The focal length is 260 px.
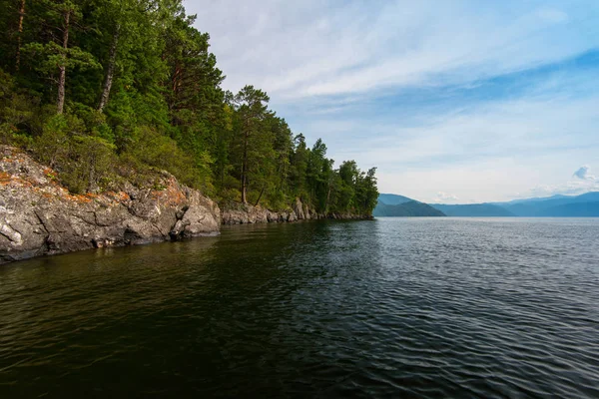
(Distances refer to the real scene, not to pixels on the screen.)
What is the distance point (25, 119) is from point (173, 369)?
27.2m

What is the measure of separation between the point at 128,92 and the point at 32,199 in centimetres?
2378

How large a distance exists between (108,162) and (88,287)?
51.3 feet

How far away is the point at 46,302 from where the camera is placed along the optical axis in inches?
421

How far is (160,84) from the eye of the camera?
143 ft

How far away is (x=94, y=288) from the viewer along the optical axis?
12617 millimetres

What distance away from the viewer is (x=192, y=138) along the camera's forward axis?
154ft

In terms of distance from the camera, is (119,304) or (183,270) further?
(183,270)

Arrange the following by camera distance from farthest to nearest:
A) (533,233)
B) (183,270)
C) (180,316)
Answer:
(533,233)
(183,270)
(180,316)

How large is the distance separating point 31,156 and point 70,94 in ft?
44.3

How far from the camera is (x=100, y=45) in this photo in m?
30.0

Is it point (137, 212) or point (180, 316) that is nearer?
point (180, 316)

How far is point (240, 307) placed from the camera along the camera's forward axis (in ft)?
36.2

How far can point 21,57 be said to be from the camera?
27031mm

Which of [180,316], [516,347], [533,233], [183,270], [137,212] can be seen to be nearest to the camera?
[516,347]

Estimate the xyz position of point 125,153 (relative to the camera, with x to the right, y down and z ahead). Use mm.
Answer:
(-19194, -5115, 28391)

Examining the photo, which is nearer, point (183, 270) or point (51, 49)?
point (183, 270)

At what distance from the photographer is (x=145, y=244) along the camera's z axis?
25938 mm

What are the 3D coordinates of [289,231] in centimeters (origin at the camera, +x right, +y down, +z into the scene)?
(-179, 555, 4409)

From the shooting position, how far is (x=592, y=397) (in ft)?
19.4

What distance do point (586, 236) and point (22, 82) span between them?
263 ft

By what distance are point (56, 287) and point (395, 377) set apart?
1531cm

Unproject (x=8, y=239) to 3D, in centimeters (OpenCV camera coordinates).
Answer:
(-1865, 259, 1652)
